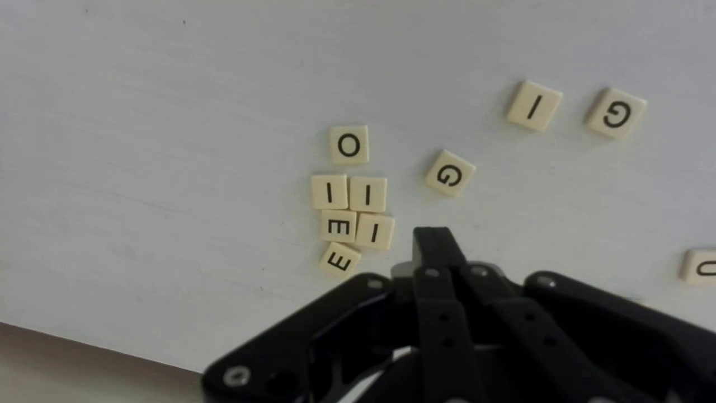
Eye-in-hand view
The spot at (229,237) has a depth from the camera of 22.9 centimetres.
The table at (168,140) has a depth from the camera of 20.8 centimetres.
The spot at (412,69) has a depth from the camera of 18.5 centimetres.
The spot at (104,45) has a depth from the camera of 19.2 centimetres.
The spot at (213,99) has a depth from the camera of 19.8 centimetres.
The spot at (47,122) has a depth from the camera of 21.0 centimetres.
